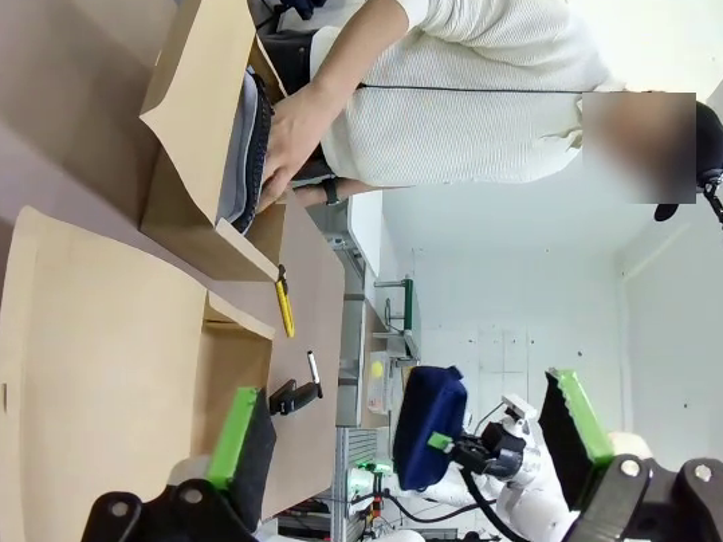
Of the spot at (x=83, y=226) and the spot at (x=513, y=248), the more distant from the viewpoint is the spot at (x=513, y=248).
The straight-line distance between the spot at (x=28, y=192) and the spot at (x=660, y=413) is 411.8 cm.
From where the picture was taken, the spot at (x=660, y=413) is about 324.4 cm away.
